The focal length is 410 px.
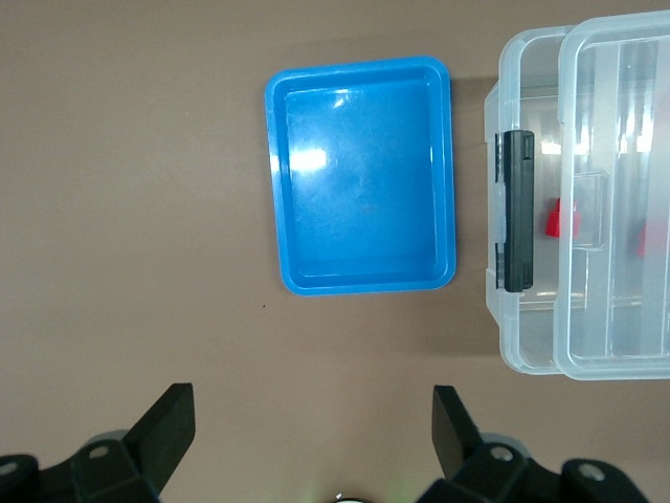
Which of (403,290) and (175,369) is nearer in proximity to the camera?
(403,290)

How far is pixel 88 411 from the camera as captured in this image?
719 millimetres

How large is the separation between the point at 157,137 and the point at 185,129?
0.05 metres

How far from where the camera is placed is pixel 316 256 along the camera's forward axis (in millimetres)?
647

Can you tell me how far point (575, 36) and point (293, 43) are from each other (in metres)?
0.37

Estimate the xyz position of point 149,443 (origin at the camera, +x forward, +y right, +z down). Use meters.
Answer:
(0.117, -0.055, 0.054)

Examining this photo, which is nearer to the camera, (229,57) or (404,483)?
(229,57)

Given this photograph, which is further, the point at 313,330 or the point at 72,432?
the point at 72,432

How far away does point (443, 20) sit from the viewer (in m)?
0.58

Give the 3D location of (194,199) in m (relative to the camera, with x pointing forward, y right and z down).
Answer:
(0.644, -0.229, -0.090)

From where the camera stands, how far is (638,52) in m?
0.44

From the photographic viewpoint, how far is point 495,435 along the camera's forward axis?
0.68m

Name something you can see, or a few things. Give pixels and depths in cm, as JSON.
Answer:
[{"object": "blue tray", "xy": [362, 174], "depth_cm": 62.0}, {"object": "latch", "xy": [516, 211], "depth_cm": 43.9}]

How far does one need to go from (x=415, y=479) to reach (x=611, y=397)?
0.35 metres

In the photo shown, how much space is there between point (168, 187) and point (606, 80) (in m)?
0.61

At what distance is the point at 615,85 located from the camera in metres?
0.45

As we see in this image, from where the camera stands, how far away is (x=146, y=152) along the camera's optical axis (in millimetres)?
637

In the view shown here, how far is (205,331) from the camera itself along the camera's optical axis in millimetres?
680
